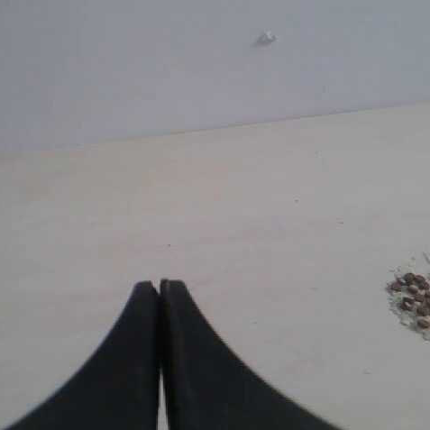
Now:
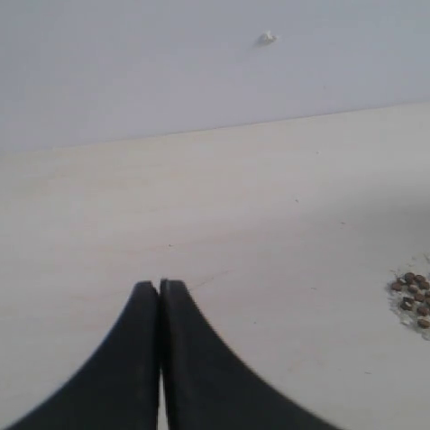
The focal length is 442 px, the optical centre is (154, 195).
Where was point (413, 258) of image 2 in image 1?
[413, 258]
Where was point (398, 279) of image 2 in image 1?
[398, 280]
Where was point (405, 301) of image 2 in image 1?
[405, 301]
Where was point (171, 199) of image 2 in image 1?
[171, 199]
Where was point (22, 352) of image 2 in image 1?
[23, 352]
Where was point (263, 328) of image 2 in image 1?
[263, 328]
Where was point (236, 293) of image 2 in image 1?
[236, 293]
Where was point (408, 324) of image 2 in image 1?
[408, 324]
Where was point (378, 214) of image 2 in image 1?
[378, 214]
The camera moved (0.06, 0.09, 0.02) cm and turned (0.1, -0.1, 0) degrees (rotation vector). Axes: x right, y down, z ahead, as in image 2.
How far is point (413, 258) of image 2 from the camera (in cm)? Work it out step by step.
Match in image 1: (413, 258)
Lens distortion: small
Corrected for the turn = (413, 258) rotated by (-0.1, 0.1, 0) degrees = (414, 259)
Parallax in x = 414 − 413 = 1 px, too small to triangulate
Estimated depth ≈ 38.9 cm
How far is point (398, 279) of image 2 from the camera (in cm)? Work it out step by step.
Match in image 1: (398, 280)
Lens distortion: small
Corrected for the turn = (398, 280) rotated by (-0.1, 0.1, 0) degrees = (399, 281)
Parallax in y = 281 − 279 = 2 px, too small to triangulate
Estimated depth ≈ 36.9 cm
